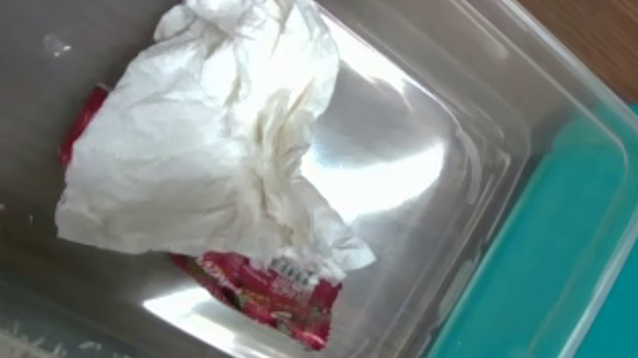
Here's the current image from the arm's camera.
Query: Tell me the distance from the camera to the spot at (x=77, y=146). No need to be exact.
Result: Looks like 25 cm.
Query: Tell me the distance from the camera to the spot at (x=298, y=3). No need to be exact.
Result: Looks like 28 cm.
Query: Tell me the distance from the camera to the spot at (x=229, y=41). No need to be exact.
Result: Looks like 27 cm.
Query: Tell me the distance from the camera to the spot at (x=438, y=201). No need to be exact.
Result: Looks like 33 cm.
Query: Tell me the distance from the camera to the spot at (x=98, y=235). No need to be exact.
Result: Looks like 25 cm.
